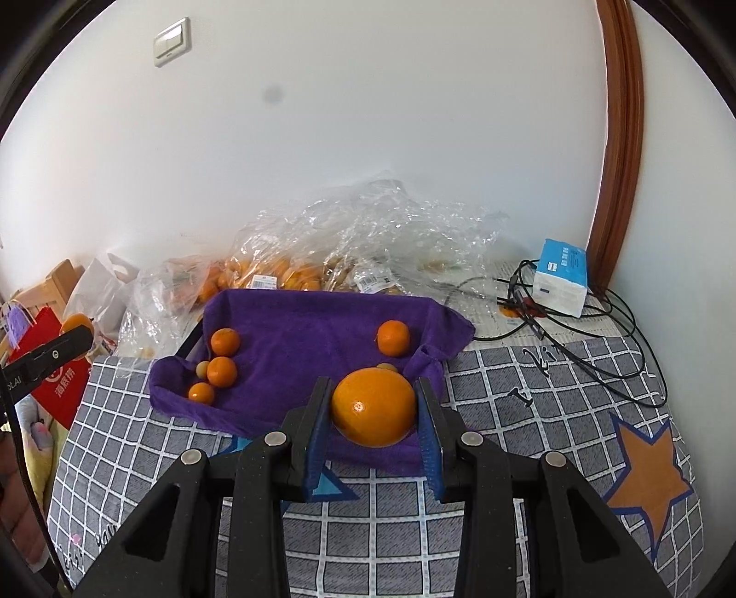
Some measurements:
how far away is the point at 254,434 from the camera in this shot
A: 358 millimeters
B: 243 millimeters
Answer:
B
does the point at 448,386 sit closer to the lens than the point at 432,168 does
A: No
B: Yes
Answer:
B
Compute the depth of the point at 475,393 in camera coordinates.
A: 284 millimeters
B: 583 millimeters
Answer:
A
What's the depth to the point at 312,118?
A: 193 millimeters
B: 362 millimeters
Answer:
B
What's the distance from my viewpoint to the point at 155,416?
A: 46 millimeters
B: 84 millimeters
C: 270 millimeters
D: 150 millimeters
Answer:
C
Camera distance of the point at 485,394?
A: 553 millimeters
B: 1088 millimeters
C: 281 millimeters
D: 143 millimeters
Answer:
C
